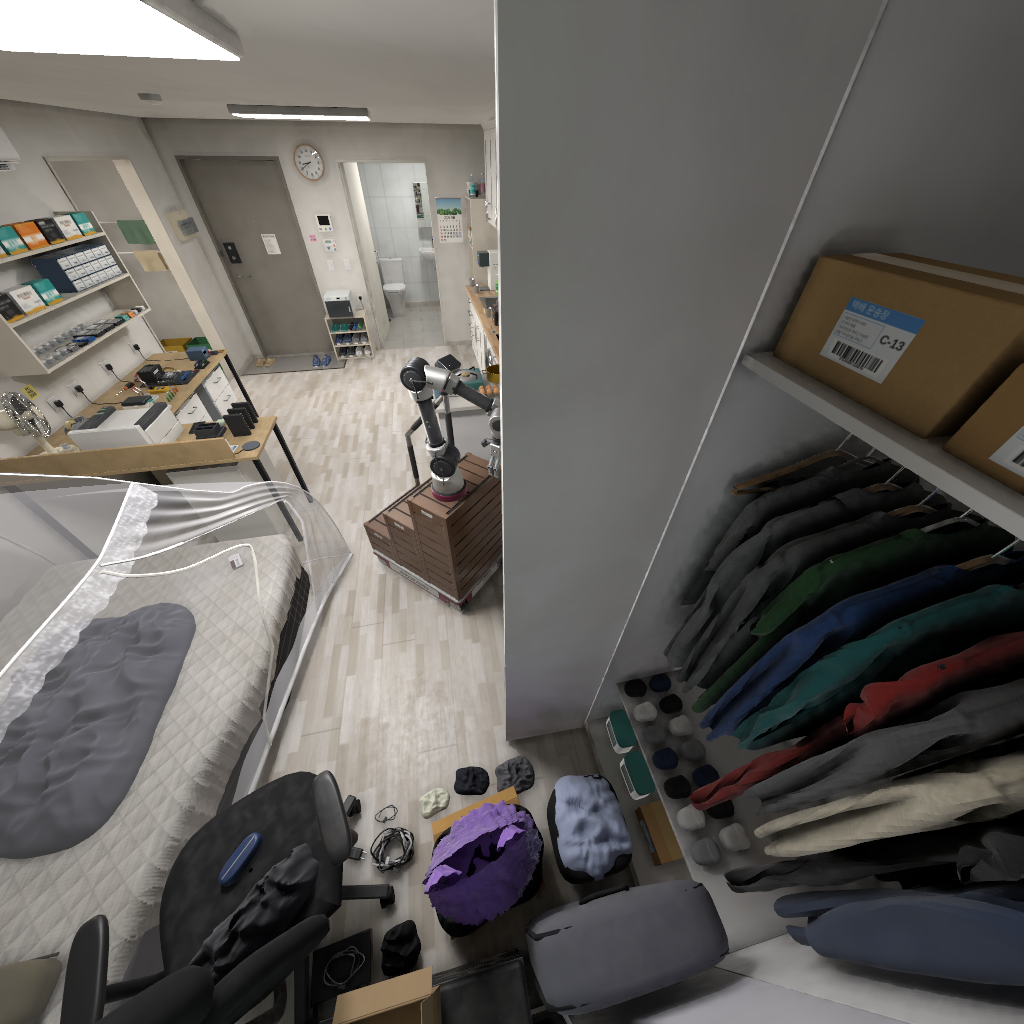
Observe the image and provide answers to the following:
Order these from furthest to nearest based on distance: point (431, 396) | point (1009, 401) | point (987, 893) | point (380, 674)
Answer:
point (380, 674)
point (431, 396)
point (987, 893)
point (1009, 401)

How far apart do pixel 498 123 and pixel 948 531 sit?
966 millimetres

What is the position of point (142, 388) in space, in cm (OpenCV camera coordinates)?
(-286.3, -95.7, 291.7)

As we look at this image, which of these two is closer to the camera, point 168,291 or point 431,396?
point 431,396

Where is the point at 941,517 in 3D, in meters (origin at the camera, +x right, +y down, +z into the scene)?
(0.787, 0.010, 0.690)

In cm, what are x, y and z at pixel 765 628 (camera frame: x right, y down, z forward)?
(50.1, 23.0, 74.4)

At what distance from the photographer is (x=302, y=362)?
17.109 feet

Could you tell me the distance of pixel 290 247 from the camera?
4625 mm

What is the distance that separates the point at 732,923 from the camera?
109.7 cm

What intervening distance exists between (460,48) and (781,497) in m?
1.60

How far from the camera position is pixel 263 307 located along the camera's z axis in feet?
16.34

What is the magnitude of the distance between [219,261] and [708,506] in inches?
242.81

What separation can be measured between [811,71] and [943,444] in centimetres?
43.5

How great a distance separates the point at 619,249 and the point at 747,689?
925mm

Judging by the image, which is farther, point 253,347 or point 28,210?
point 253,347

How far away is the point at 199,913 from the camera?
1.11 metres

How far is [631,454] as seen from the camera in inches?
28.75

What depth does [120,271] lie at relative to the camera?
113.32 inches

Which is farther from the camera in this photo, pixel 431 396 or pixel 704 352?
pixel 431 396

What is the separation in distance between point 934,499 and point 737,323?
61.9cm

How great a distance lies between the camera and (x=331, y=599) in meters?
2.46

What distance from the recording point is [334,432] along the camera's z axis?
392.2 centimetres

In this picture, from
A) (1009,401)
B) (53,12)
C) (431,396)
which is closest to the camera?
(1009,401)
